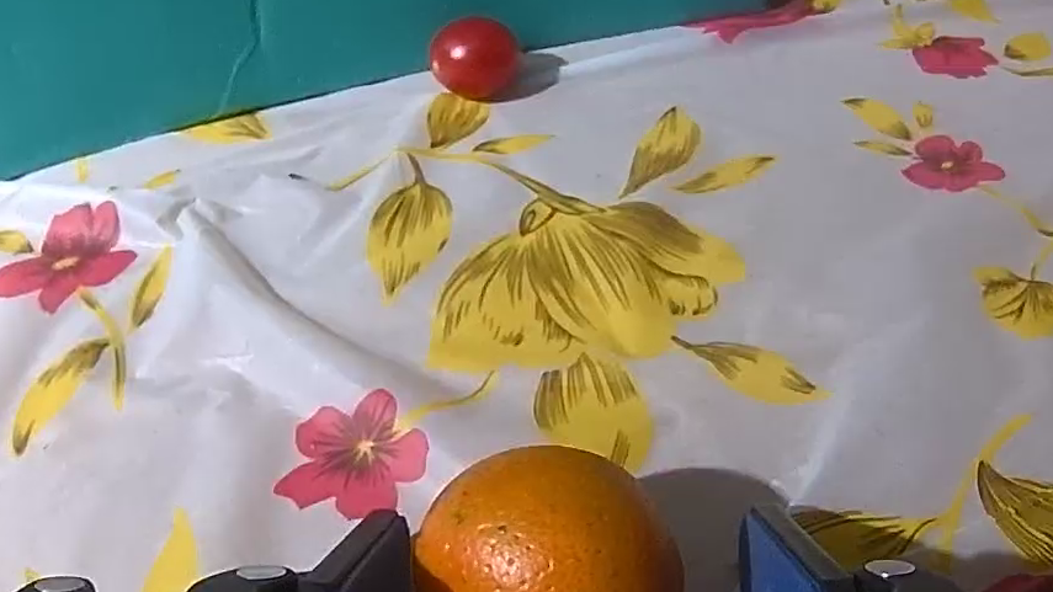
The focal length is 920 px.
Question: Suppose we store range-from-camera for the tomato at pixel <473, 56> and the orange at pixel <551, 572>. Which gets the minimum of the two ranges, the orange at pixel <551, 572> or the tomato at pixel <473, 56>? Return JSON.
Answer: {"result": "the orange"}

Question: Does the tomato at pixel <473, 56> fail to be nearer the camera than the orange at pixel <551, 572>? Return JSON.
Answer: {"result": "yes"}

